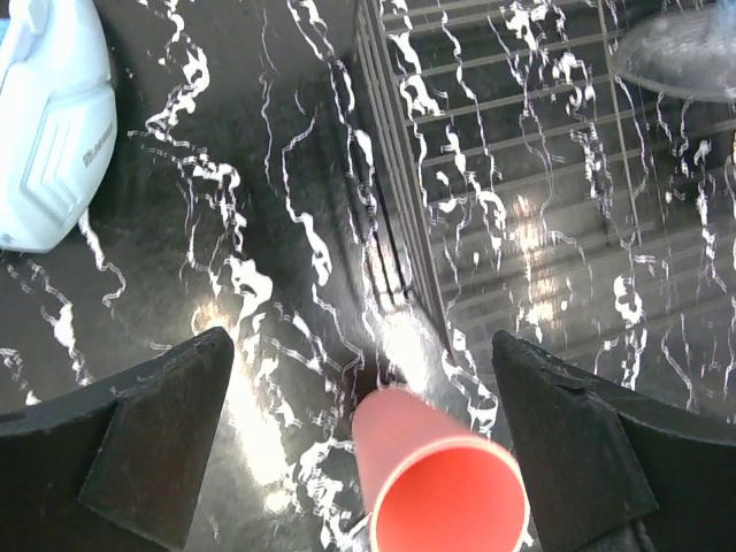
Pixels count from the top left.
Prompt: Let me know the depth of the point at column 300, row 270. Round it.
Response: It's roughly 0.33 m from the lens.

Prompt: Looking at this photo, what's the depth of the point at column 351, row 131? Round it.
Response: Close to 0.33 m.

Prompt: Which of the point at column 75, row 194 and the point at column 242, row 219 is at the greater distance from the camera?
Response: Farther: the point at column 242, row 219

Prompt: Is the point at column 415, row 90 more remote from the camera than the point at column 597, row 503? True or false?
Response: true

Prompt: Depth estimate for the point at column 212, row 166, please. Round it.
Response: Its depth is about 0.31 m.

